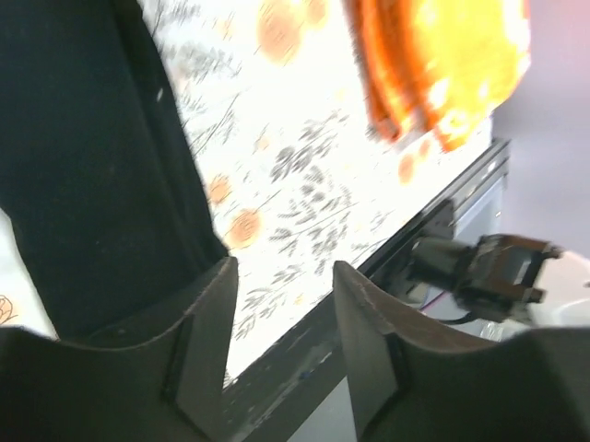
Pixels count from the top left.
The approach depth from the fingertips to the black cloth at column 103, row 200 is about 4.3 cm.
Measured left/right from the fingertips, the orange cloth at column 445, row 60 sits 13.3 cm to the right.
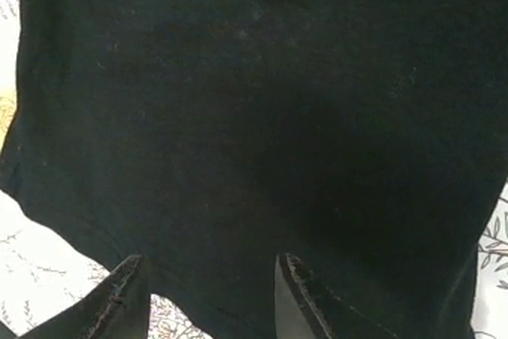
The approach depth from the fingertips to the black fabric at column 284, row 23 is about 6.4 cm.
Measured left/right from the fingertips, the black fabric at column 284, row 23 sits 2.0 cm to the right.
